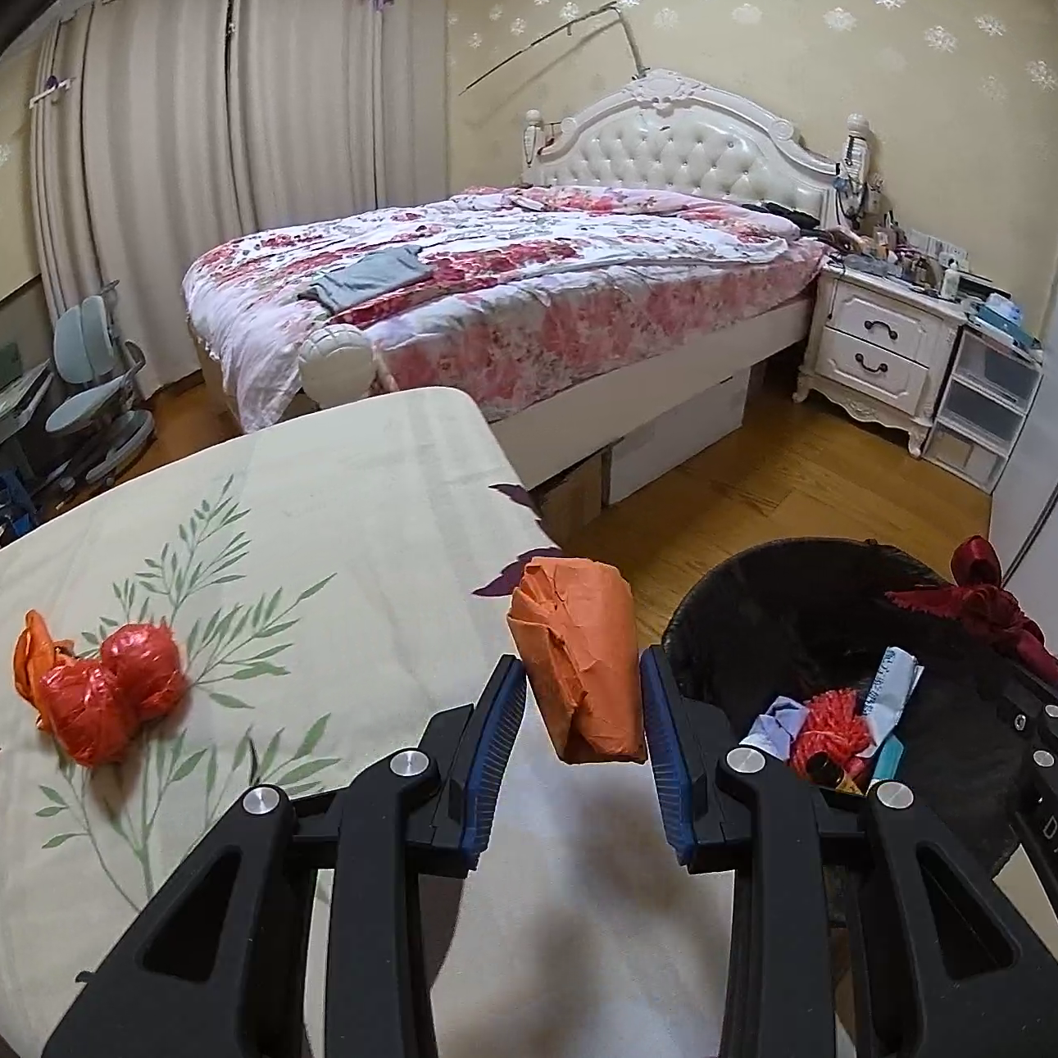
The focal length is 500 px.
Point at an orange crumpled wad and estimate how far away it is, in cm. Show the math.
Position in the image: (574, 633)
Endpoints: (567, 557), (582, 763)
Apparent size = √((582 − 567)² + (763 − 557)²) = 207 px
Physical size ≈ 5.0 cm
Depth = focal length × physical size / apparent size = 500 × 5.0 / 207 = 12.1 cm
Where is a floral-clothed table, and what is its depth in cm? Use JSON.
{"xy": [288, 501], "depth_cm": 26.4}
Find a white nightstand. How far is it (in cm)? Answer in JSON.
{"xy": [878, 346], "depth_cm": 138.9}
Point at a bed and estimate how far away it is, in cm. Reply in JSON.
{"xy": [512, 288], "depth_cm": 68.5}
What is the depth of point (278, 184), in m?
1.816
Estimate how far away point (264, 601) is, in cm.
20.7
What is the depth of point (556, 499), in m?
1.041
